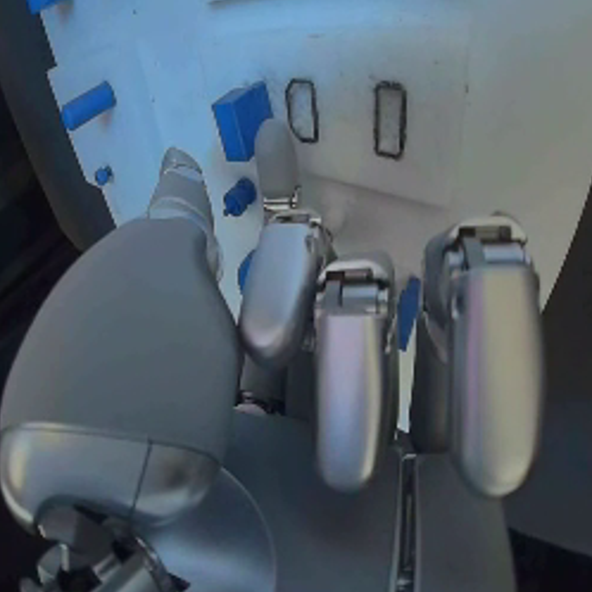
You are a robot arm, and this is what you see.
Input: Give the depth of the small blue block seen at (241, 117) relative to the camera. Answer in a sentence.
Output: The small blue block seen at (241, 117) lies at roughly 11.6 centimeters from the camera.
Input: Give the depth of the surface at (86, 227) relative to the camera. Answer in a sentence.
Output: The surface at (86, 227) lies at roughly 39.9 centimeters from the camera.
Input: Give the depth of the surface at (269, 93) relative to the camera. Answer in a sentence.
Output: The surface at (269, 93) lies at roughly 12.8 centimeters from the camera.
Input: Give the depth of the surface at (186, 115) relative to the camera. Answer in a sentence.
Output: The surface at (186, 115) lies at roughly 16.9 centimeters from the camera.
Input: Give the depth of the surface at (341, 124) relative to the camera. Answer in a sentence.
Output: The surface at (341, 124) lies at roughly 12.2 centimeters from the camera.
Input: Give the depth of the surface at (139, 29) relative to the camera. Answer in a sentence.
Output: The surface at (139, 29) lies at roughly 14.5 centimeters from the camera.
